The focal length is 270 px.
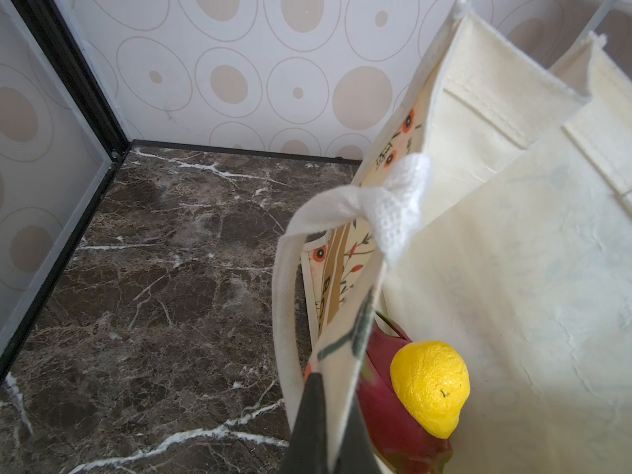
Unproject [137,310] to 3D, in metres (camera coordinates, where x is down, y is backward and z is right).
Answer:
(0.082, -0.328, -0.213)

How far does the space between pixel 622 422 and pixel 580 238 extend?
0.401 ft

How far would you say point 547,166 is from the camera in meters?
0.167

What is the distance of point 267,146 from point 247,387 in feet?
1.296

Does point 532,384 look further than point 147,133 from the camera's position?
No

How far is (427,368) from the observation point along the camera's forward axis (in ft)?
0.608

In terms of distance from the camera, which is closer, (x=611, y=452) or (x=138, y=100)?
(x=611, y=452)

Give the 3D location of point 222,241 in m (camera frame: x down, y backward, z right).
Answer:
(0.006, -0.391, -0.134)

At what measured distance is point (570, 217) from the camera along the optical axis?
167 mm

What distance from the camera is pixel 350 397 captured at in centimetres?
6.3

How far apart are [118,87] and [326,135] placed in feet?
1.137

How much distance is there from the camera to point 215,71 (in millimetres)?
422

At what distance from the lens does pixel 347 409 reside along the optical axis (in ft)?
0.205

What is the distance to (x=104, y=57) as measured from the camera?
408 mm

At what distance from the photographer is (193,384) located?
0.958ft

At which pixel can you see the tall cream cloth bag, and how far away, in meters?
[526, 267], 0.200 meters

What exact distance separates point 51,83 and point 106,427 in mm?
432

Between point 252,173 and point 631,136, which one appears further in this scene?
point 252,173

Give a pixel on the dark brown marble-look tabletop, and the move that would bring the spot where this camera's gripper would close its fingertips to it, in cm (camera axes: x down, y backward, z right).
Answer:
[157, 267], offset (-1.4, -26.7, -21.2)
